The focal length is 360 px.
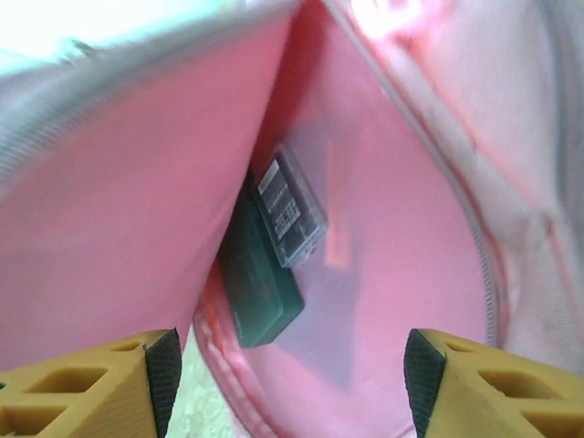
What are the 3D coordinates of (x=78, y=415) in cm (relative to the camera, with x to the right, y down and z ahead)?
(-3.4, 3.1, 5.6)

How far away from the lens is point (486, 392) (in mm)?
62

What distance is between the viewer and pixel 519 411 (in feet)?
0.189

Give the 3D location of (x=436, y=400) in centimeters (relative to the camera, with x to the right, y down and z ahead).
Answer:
(3.1, 3.9, 7.6)

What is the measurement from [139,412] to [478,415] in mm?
64

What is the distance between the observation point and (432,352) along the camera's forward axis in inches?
3.08

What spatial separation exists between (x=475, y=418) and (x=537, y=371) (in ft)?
0.062

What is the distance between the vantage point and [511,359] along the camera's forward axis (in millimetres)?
74

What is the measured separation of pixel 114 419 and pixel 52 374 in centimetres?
1.7

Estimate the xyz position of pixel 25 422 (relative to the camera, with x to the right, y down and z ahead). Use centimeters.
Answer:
(-4.5, 3.5, 6.0)

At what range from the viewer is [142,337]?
84 millimetres

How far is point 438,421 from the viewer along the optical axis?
75mm

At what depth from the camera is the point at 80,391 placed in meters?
0.073

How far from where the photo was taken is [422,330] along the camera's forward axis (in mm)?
89

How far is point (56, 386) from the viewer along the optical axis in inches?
2.71
